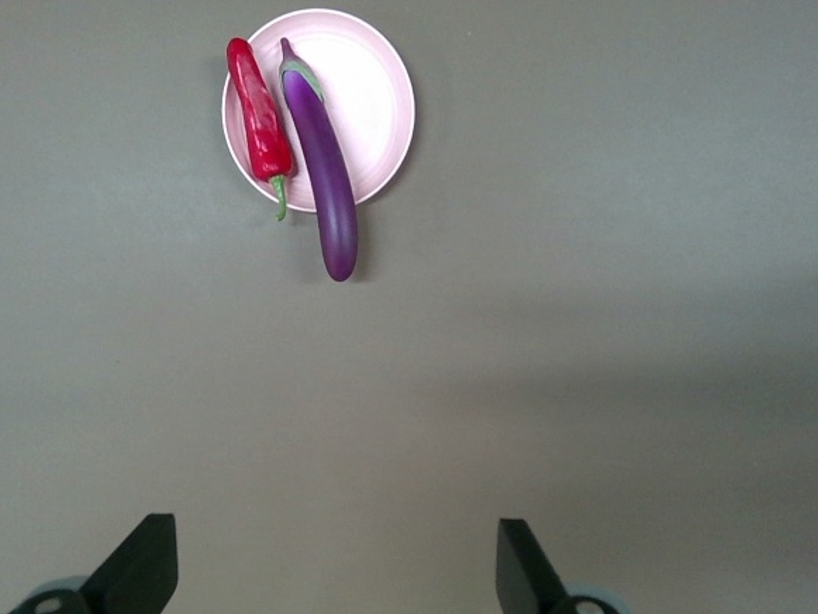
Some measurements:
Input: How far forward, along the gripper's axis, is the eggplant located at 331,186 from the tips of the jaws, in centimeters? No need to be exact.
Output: Still 38 centimeters.
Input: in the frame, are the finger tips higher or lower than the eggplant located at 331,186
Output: In the frame, the finger tips appear lower than the eggplant located at 331,186.
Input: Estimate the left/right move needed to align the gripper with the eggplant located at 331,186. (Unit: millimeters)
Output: 30 millimeters to the left, approximately.
